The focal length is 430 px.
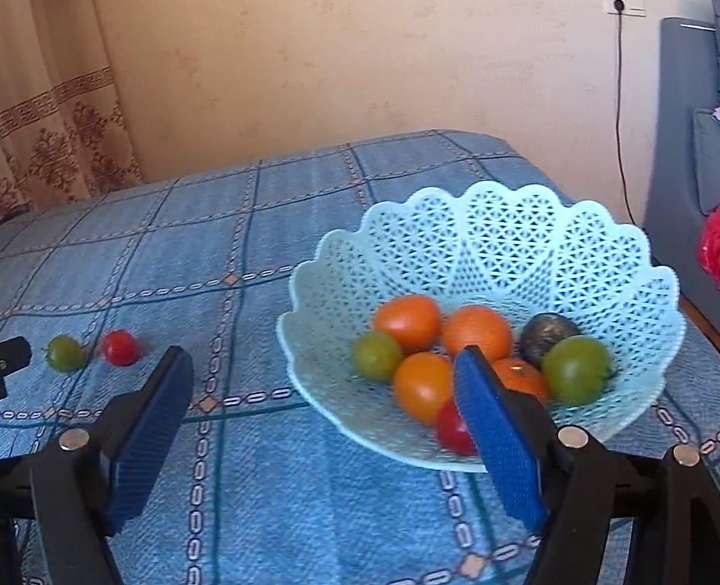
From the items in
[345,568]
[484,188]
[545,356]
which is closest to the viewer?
[345,568]

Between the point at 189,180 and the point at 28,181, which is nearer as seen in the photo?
the point at 189,180

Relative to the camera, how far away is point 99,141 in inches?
37.74

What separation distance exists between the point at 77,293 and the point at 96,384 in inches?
5.36

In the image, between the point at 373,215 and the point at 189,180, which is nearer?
the point at 373,215

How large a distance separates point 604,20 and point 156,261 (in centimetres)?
134.2

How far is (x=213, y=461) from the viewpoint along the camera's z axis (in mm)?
213

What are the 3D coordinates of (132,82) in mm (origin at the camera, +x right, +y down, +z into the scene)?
(-625, -571, 949)

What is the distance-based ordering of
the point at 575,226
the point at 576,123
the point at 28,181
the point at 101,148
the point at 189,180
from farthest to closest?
the point at 576,123, the point at 101,148, the point at 28,181, the point at 189,180, the point at 575,226

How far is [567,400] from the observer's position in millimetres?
182

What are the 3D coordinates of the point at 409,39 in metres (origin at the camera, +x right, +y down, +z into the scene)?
(0.142, -0.651, 0.965)

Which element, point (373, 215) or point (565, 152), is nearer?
point (373, 215)

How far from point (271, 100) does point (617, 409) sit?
3.601 ft

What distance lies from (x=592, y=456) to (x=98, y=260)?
0.456 m

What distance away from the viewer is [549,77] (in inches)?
41.04

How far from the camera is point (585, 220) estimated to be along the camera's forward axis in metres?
0.252

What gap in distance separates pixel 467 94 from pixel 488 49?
5.75 inches

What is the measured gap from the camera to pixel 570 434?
0.079 m

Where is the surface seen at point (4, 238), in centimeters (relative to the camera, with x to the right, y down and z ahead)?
(-52.4, -6.5, 46.7)

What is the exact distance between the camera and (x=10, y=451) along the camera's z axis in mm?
207

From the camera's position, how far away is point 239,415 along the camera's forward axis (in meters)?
0.240

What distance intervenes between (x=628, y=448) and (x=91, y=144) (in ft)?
4.135

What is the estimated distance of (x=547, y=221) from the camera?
0.894 ft
